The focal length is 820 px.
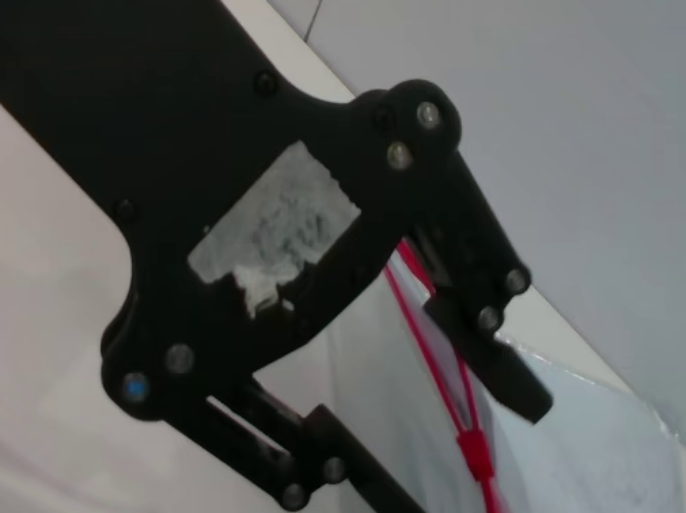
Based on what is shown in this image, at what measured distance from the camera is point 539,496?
0.378 meters

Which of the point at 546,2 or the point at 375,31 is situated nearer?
the point at 546,2

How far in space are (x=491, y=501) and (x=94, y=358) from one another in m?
0.181

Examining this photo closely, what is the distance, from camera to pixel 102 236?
39.4 centimetres

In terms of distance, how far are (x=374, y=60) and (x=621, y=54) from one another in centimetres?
18.9

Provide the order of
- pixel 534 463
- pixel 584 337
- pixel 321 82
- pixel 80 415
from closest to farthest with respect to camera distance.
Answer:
pixel 80 415
pixel 534 463
pixel 584 337
pixel 321 82

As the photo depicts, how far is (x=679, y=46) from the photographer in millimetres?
411

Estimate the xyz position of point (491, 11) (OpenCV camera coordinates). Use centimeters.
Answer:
(8.7, -14.4, 49.0)

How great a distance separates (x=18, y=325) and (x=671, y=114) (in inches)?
12.78

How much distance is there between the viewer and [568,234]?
0.478 m

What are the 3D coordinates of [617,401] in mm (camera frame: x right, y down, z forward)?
(147, 78, 446)

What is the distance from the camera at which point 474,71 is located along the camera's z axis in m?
0.508

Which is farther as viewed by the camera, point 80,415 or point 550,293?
point 550,293

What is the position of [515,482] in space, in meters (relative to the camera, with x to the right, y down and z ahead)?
(0.079, 0.103, 0.378)

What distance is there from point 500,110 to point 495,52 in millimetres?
34

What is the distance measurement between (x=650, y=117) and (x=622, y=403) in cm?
15.1

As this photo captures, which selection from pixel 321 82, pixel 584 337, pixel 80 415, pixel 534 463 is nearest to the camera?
pixel 80 415

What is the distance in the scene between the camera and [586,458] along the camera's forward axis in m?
0.407

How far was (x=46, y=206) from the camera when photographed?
394 mm

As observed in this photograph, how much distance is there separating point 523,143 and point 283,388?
0.724 feet

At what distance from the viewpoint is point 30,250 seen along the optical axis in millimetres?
371

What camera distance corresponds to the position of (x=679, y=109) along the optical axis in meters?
0.416

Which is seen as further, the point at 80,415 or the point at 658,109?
the point at 658,109
